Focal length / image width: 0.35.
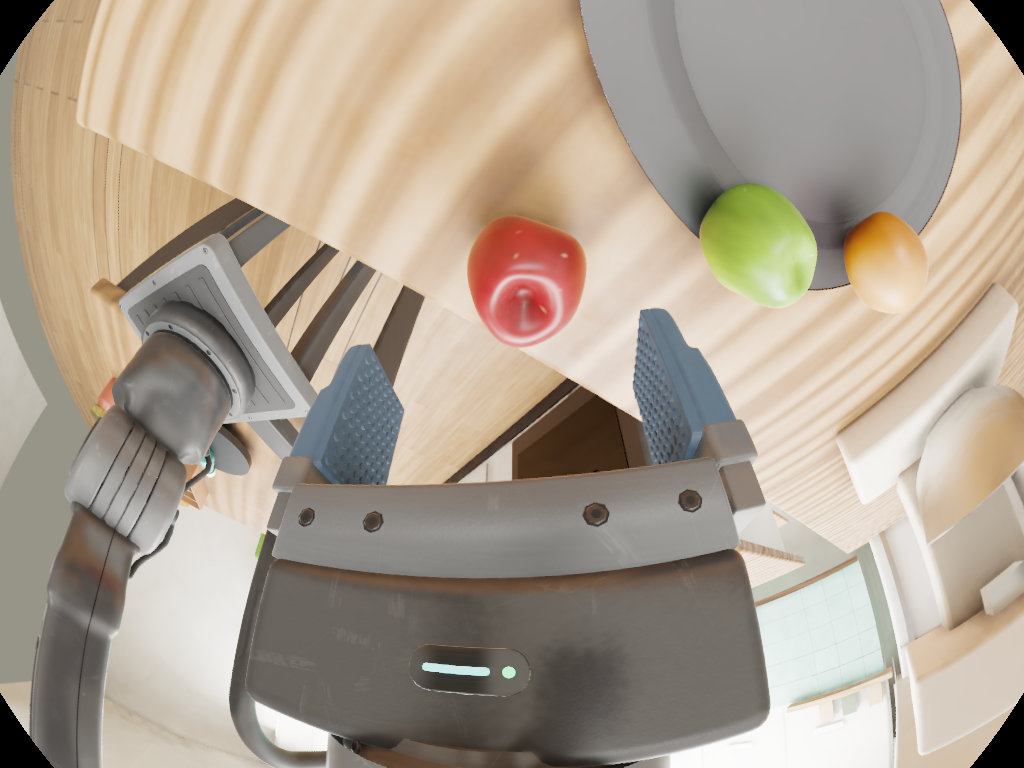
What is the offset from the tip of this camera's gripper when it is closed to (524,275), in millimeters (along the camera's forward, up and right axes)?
(15, 38, 7)

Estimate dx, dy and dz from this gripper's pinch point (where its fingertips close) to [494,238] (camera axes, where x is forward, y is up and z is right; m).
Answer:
(0.021, 0.058, -0.006)

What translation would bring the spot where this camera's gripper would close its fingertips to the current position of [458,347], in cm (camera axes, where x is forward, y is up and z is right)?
(128.6, 13.8, -21.1)

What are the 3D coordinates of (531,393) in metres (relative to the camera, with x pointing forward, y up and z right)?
(1.599, -0.042, 0.087)

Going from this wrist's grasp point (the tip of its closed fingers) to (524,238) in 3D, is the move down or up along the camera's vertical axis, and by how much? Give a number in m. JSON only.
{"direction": "up", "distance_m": 0.056}

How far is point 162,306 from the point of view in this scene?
199 mm

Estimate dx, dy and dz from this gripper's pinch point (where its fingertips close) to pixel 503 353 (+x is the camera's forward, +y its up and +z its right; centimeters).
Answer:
(130.6, 11.5, -3.2)

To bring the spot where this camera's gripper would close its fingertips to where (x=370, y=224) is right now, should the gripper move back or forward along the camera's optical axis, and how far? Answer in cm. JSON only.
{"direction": "forward", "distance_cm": 5.6}

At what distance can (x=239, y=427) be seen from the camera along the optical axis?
0.479m

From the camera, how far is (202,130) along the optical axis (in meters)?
0.124

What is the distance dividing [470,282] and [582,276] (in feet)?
0.173

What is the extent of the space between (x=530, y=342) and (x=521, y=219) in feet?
0.196

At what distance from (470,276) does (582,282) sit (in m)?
0.053

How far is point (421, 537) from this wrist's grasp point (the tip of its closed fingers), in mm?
80

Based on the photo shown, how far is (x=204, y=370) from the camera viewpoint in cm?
21.3

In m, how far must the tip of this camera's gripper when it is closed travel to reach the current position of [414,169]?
0.124

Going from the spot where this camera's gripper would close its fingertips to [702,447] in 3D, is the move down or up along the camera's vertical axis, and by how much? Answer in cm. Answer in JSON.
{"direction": "down", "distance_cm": 2.2}

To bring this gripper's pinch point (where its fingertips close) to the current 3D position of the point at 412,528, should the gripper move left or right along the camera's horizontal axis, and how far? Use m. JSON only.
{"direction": "left", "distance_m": 0.017}

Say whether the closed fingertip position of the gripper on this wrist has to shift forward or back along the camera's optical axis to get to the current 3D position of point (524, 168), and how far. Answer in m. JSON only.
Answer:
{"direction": "forward", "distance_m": 0.035}

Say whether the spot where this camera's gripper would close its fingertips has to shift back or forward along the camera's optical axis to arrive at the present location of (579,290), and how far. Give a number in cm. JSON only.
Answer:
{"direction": "forward", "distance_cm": 2.9}
